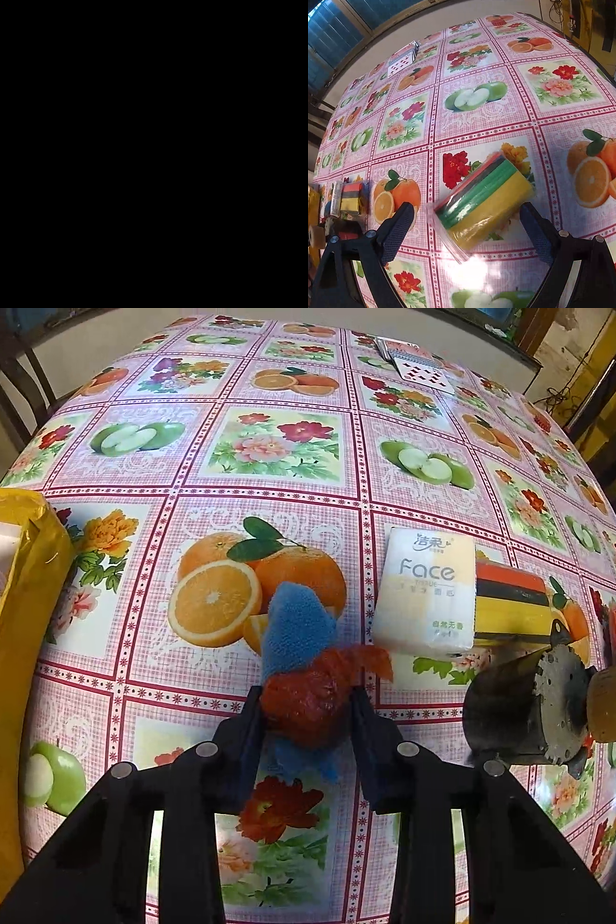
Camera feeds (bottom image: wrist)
which one is more distant the spot at pixel (79, 580) or the tablecloth at (274, 437)
It would be the tablecloth at (274, 437).

Looking at this photo, is the tissue pack at (428, 593) or the spot at pixel (253, 476) farther from where the picture was taken?
That's the spot at pixel (253, 476).

Measure the straight-line distance from the tissue pack at (428, 593) to the tablecloth at (274, 437).
The distance is about 161 mm.

Estimate depth: the spot at pixel (89, 630).
Estimated at 126 mm.

What's the depth to the spot at pixel (296, 712)?
The depth is 95 mm.

Depth-wise, which is further back, the spot at pixel (281, 367) or the spot at pixel (542, 613)?
It's the spot at pixel (281, 367).

what is distance of the spot at pixel (334, 825) to the camera
It's about 111 mm away.

